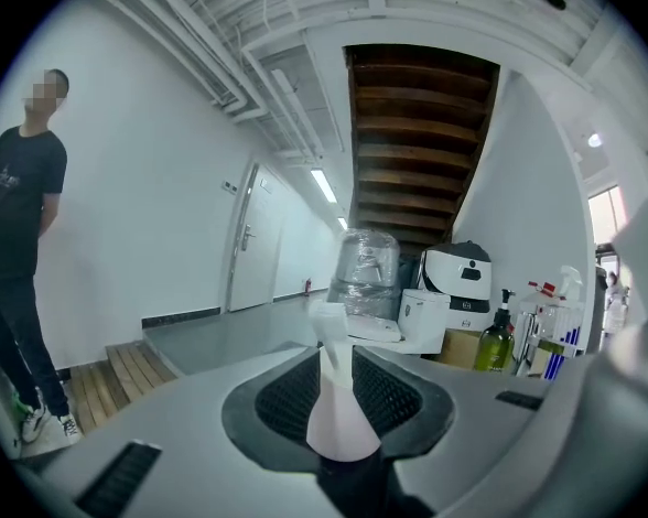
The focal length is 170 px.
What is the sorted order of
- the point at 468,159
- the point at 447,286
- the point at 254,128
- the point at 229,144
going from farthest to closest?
the point at 254,128 → the point at 229,144 → the point at 468,159 → the point at 447,286

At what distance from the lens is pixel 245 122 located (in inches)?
65.63

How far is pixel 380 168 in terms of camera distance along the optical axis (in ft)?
5.393

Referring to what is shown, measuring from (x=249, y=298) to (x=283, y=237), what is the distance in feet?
3.947

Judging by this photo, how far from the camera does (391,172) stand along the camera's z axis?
63.51 inches

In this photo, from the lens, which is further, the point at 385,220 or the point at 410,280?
the point at 385,220

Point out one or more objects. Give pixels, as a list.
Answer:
- white toothbrush [339, 414]

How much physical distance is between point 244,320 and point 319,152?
2.492 meters

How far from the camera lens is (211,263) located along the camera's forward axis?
1.632 metres

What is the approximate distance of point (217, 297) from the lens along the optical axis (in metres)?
1.747

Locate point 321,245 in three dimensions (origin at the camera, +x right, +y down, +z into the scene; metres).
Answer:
(-0.078, -0.381, 4.569)

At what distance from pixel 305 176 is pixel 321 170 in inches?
35.92

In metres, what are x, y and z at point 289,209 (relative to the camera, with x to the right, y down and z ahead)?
(-0.646, -0.908, 2.996)

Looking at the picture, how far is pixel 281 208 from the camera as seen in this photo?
2762 mm

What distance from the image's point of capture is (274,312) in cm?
241.6

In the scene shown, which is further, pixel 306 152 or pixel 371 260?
pixel 306 152

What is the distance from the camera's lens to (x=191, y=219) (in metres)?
1.355

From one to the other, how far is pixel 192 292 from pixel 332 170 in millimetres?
2824
